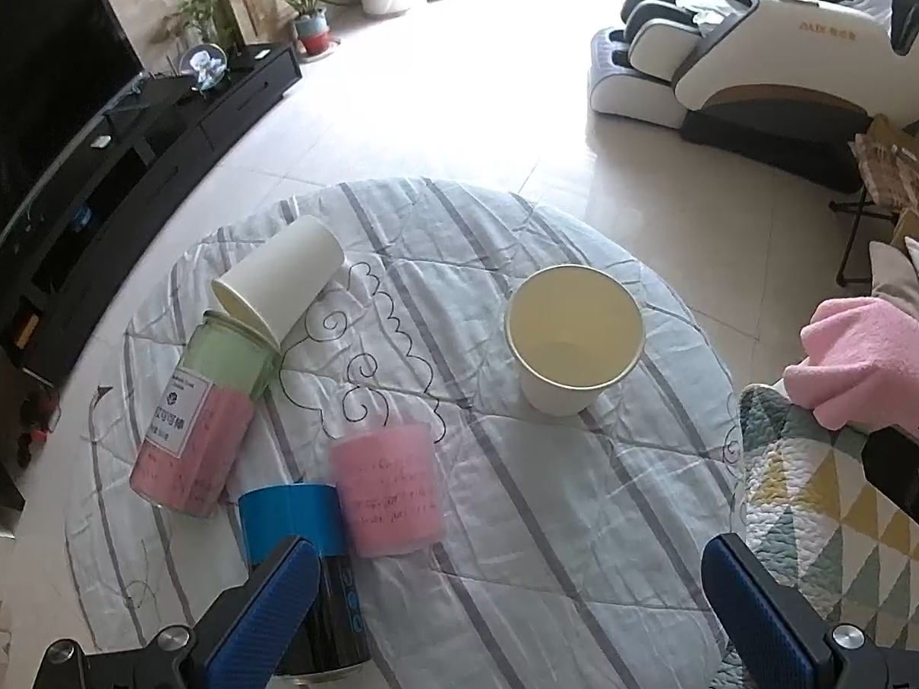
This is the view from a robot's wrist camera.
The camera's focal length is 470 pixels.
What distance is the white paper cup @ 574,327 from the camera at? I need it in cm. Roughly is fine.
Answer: 26 cm
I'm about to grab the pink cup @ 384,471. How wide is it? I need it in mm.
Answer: 58 mm
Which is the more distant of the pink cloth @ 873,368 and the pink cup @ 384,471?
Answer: The pink cloth
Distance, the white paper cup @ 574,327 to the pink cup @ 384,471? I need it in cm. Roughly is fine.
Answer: 13 cm
